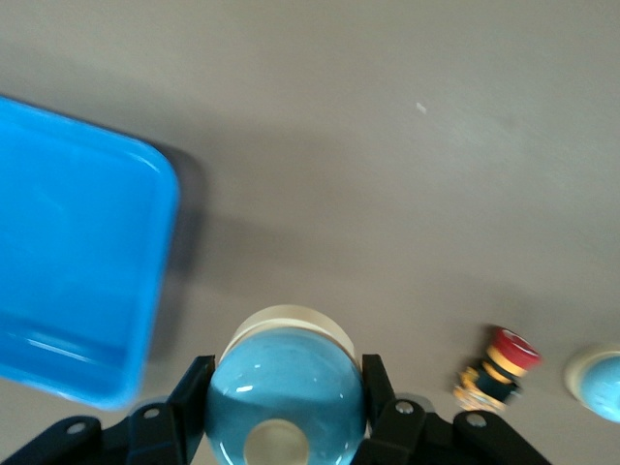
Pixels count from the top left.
Question: How far is pixel 345,175 from me, looking through this camera? Answer in a sentence.
Answer: I'd say 12.5 in.

Question: i need the depth for pixel 372,334
Tell me briefly.
Answer: 13.8 in, roughly.

Question: Give the 3D distance separating pixel 345,175 and pixel 240,201. Tell me briefly.
Answer: Best guess: 3.7 in.

Question: Camera-to-pixel 69,15 range? Tell me briefly.
Answer: Looks like 12.0 in.

Question: Quick one: depth of pixel 240,201? Tell me briefly.
Answer: Depth: 13.0 in.

Question: quick q: pixel 554,266 under 30 in from the cam? Reply YES or NO.
Answer: YES

Question: Camera distance of pixel 377,72? Tell me briefly.
Answer: Around 11.6 in.

